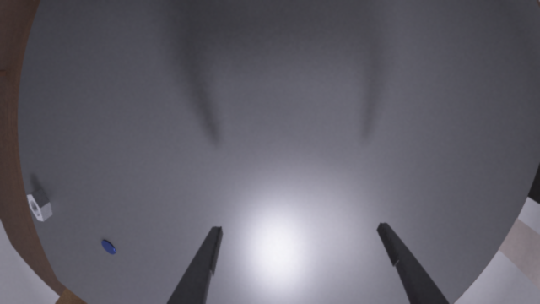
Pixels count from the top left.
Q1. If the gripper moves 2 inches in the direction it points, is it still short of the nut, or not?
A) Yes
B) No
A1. B

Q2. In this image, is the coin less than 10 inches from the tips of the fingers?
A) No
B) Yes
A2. B

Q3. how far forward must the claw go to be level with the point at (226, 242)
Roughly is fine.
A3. 1 inch

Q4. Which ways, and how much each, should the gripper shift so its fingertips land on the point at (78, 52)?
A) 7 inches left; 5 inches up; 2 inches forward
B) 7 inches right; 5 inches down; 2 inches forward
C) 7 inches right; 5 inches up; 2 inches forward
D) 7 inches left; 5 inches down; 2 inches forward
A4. A

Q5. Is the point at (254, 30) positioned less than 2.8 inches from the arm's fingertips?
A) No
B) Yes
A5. A

